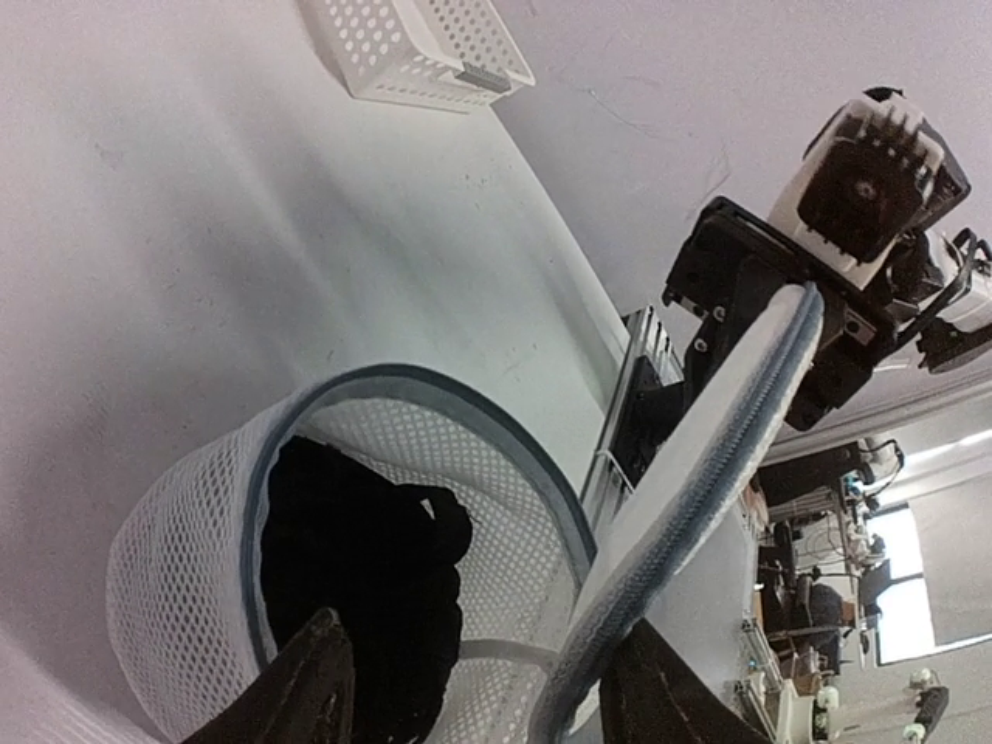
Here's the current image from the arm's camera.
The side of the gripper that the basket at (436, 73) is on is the left.
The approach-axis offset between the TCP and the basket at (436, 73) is 16.3 inches.
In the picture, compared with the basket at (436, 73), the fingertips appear lower.
